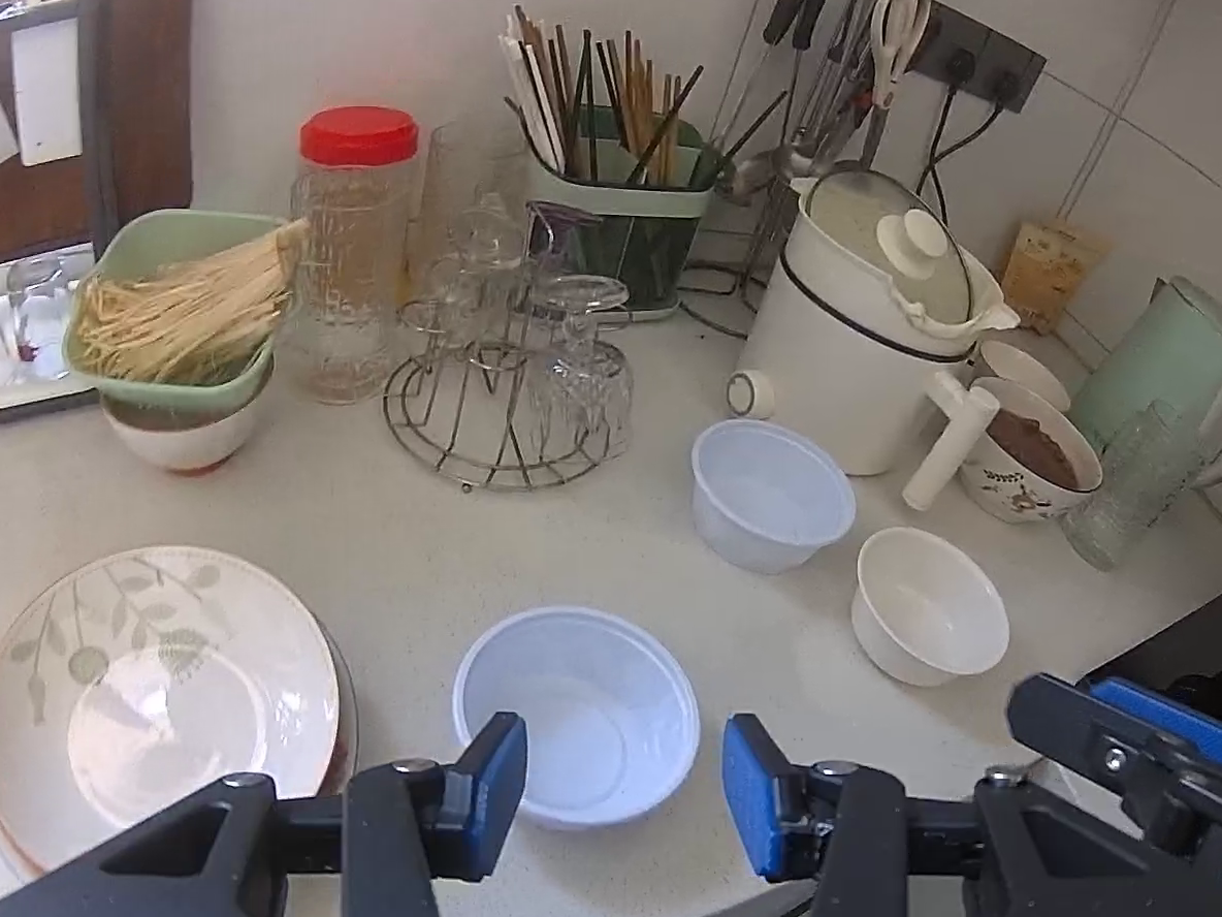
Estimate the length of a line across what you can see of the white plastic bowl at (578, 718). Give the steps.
Real span ≈ 11.9 cm
Edge pixels: (499, 623), (659, 806)
Span in pixels = √((659 - 499)² + (806 - 623)²) = 243 px
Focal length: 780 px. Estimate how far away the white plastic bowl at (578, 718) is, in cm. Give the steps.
Distance = focal length × real span / span in pixels = 780 × 11.9 / 243 = 38.2 cm
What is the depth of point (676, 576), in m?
0.490
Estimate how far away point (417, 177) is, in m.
0.507
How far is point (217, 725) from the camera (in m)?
0.334
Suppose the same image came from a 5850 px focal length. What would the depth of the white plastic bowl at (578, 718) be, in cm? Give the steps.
Distance = focal length × real span / span in pixels = 5850 × 11.9 / 243 = 286.5 cm
